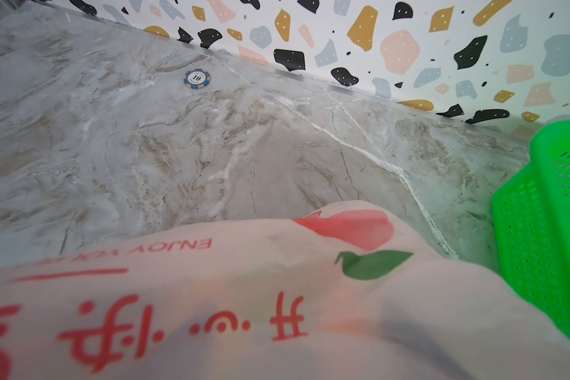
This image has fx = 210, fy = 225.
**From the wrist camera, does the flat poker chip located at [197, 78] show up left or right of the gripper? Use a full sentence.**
Measured against the claw, the flat poker chip located at [197, 78] lies left.

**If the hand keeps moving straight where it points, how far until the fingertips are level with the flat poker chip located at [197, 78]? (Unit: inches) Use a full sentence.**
Only counting the approach direction, the flat poker chip located at [197, 78] is forward of the fingertip plane by 12.4 in.

